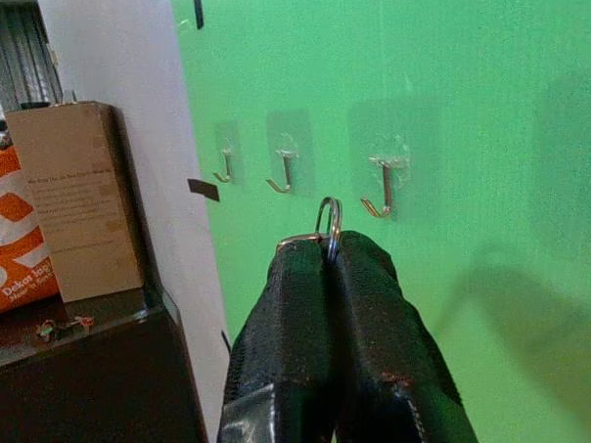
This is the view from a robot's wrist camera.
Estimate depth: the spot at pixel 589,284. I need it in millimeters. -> Looks like 105 mm.
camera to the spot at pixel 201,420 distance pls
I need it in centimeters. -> Maybe 82.4 cm.
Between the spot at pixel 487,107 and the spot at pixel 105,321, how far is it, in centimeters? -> It's about 76.1 cm.
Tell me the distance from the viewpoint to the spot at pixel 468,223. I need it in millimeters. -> I'd say 133 mm.
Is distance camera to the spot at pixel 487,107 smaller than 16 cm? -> yes
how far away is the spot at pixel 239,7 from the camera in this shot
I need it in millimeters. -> About 234 mm from the camera.
